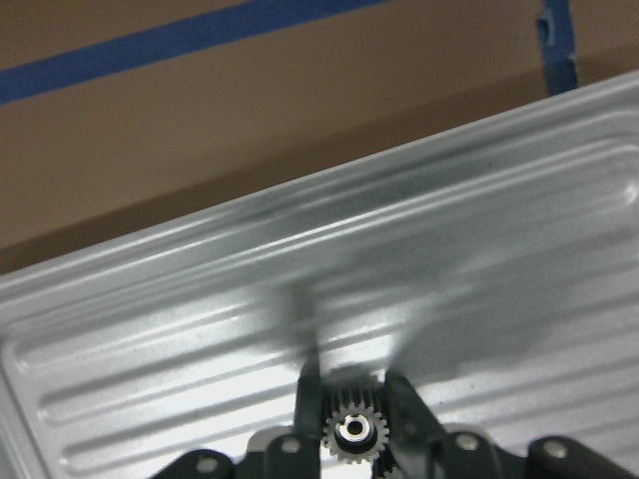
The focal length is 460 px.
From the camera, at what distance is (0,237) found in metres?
0.156

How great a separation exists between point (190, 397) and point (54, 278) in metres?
0.061

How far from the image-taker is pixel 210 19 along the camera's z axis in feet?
0.462

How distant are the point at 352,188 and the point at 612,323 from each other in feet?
0.303

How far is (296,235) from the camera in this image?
14.8 cm

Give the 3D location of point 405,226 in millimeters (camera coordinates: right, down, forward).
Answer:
(26, -4, 145)

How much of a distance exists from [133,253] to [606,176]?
0.150 m

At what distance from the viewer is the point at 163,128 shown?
0.482 feet

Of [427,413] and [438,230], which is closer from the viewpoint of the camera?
[427,413]

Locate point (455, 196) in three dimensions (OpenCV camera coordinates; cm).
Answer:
(4.1, -1.3, 14.3)

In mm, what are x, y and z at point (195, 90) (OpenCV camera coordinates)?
(-39, -46, 144)

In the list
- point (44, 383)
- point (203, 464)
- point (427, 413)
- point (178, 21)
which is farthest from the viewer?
point (44, 383)

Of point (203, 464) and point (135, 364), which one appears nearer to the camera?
point (203, 464)

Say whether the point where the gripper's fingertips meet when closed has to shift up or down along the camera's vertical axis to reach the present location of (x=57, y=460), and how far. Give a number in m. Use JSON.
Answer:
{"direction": "down", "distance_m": 0.022}

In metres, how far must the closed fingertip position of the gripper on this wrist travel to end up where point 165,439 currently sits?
0.068

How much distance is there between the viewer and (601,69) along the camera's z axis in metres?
0.135

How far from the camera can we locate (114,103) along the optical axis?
0.482 feet

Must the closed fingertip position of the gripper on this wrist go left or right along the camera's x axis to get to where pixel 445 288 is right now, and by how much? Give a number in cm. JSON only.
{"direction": "right", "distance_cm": 2.8}

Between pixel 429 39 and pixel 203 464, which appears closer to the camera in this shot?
pixel 203 464

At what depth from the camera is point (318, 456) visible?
10.5 cm

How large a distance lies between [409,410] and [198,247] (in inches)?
3.20

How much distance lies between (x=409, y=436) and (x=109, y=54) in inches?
5.54

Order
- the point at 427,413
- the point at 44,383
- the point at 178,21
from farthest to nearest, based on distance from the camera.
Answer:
the point at 44,383, the point at 178,21, the point at 427,413

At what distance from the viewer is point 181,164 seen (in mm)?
148

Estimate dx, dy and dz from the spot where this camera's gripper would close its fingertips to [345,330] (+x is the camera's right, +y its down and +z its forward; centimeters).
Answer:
(-0.4, -2.8, -0.8)

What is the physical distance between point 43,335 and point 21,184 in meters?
0.052

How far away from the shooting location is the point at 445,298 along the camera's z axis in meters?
0.148
